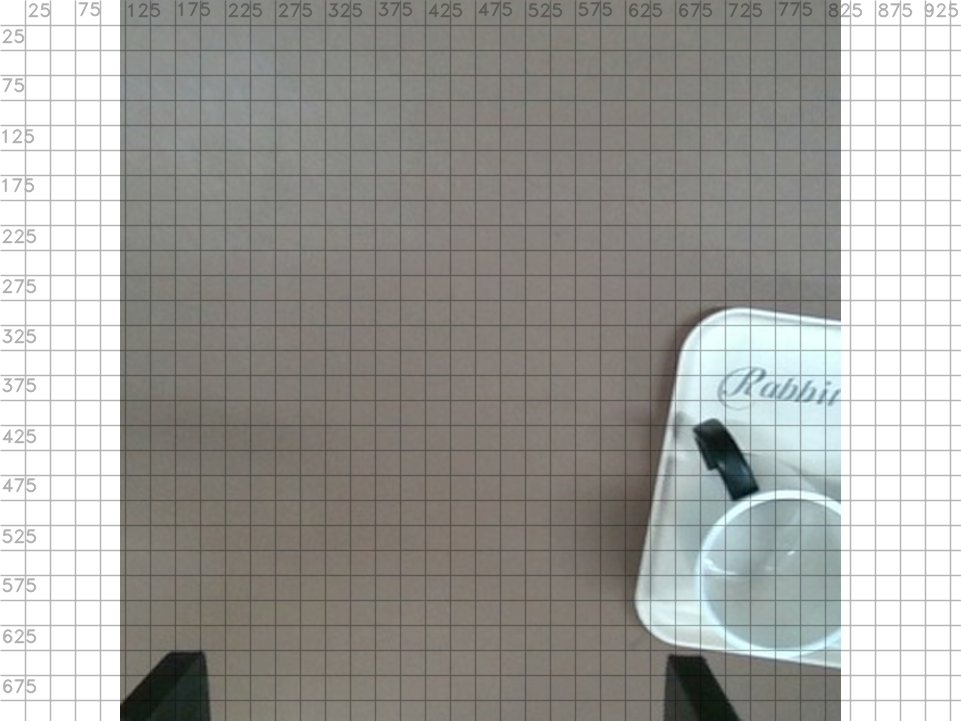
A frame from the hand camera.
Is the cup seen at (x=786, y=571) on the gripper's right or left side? right
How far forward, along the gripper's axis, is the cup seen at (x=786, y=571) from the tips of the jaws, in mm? 326 millimeters
